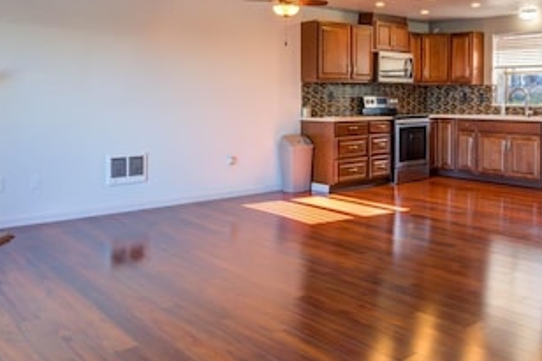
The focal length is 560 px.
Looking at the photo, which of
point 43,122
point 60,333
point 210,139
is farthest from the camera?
point 210,139

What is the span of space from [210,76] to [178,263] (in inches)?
112

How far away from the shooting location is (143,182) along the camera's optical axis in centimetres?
599

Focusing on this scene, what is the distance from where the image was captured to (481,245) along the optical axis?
4578 mm

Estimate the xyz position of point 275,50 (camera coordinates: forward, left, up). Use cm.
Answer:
(694, -6, 166)

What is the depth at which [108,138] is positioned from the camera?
5.68 metres

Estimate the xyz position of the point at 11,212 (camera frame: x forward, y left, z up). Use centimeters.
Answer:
(521, 235, -26)

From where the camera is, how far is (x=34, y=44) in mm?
5104

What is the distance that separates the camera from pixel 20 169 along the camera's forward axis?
521 centimetres

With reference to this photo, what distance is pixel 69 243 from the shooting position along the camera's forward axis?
4.65 metres

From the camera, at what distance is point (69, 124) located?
5425mm

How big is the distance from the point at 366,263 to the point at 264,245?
0.89 m

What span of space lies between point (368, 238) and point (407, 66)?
417 cm

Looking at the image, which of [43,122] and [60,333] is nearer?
[60,333]

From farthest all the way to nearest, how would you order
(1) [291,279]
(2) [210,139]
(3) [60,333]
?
1. (2) [210,139]
2. (1) [291,279]
3. (3) [60,333]

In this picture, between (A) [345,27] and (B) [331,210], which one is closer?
(B) [331,210]

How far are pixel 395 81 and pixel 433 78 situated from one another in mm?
765

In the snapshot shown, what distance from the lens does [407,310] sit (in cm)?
325

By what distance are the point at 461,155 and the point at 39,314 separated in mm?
6424

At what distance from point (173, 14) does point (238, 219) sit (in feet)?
7.62

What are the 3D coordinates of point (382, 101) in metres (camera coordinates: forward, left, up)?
(8.04, -1.63, 1.17)

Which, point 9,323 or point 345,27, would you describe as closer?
point 9,323

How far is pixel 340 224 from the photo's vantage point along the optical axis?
17.5ft
